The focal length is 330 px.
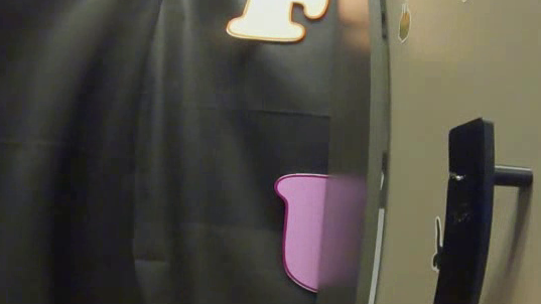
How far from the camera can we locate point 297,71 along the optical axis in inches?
27.00

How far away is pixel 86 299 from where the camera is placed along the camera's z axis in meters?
0.40

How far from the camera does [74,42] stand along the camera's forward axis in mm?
396

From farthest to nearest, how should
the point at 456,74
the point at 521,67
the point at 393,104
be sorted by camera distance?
the point at 393,104 → the point at 456,74 → the point at 521,67

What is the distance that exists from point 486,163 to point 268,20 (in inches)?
27.84

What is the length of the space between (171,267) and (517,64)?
673mm

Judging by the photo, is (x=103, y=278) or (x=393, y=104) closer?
(x=393, y=104)

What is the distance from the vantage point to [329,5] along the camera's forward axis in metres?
0.69

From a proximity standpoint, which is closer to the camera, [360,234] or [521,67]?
[521,67]

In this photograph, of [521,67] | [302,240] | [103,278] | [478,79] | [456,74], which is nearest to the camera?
[521,67]

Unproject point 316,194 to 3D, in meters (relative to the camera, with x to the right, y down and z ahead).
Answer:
(0.096, 0.100, 0.657)

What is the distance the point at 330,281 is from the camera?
0.46m

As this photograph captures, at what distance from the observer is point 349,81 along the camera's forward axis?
0.47 meters

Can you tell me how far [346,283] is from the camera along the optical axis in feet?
1.17

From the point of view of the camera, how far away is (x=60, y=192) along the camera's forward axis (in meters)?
0.39

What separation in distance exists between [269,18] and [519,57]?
26.24 inches

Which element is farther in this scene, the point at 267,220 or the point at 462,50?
the point at 267,220

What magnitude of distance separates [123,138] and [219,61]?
0.937 feet

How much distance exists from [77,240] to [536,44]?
560 mm

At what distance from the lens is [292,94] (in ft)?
2.24

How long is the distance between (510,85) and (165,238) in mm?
639

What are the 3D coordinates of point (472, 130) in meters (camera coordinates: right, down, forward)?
(0.078, -0.012, 0.107)

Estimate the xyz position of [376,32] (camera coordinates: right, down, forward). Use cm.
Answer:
(12.1, -16.5, 34.6)
